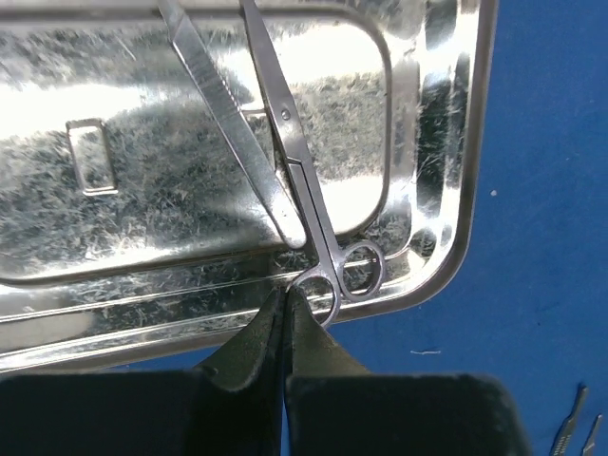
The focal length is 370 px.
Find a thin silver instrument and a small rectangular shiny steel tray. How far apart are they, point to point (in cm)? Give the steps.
Thin silver instrument: at (184, 37), depth ≈ 12.5 cm
Small rectangular shiny steel tray: at (142, 251), depth ≈ 14.7 cm
Difference across the image ≈ 7.8 cm
Depth difference = 14.7 − 12.5 = 2.2 cm
Total distance = √(difference across the image² + depth difference²) = √(7.8² + 2.2²) = 8.1 cm
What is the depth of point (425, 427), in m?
0.031
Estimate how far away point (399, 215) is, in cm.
17.1
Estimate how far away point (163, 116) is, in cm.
13.2
